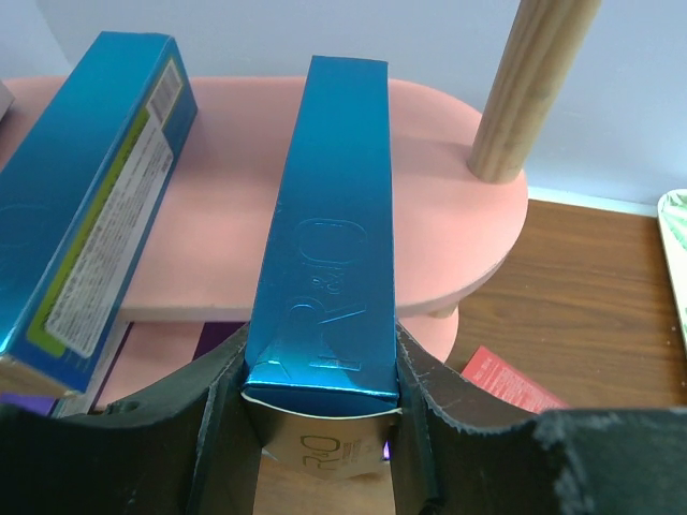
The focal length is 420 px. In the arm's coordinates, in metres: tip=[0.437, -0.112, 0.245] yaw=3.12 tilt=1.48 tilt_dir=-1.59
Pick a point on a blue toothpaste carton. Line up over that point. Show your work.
Blue toothpaste carton: at (334, 215)
Where the gripper would land: (327, 330)
Error right in the picture ≈ 0.002 m
Error up in the picture ≈ 0.031 m
Picture right, in the arm's axes = (cos(yaw), sin(yaw)) = (cos(3.12), sin(3.12)) = (-1.000, 0.022)
Picture up, in the arm's axes = (-sin(yaw), cos(yaw)) = (-0.022, -1.000)
Move = error right · picture right + error up · picture up = 0.002 · (-1.000, 0.022) + 0.031 · (-0.022, -1.000) = (-0.003, -0.031) m
Target = tip + move = (0.437, -0.112) + (-0.003, -0.031) = (0.434, -0.143) m
Distance to move = √((-0.003)² + (-0.031)²) = 0.031 m
Lined up before moving (within 0.02 m)? 0.031 ≥ 0.02, so no
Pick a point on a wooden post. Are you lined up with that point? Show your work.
Wooden post: at (530, 86)
Where the gripper would land: (327, 330)
Error right in the picture ≈ 0.090 m
Error up in the picture ≈ 0.105 m
Picture right, in the arm's axes = (cos(yaw), sin(yaw)) = (cos(3.12), sin(3.12)) = (-1.000, 0.022)
Picture up, in the arm's axes = (-sin(yaw), cos(yaw)) = (-0.022, -1.000)
Move = error right · picture right + error up · picture up = 0.090 · (-1.000, 0.022) + 0.105 · (-0.022, -1.000) = (-0.092, -0.103) m
Target = tip + move = (0.437, -0.112) + (-0.092, -0.103) = (0.345, -0.215) m
Distance to move = √((-0.092)² + (-0.103)²) = 0.138 m
Lined up (within 0.02 m)? 0.138 ≥ 0.02, so no
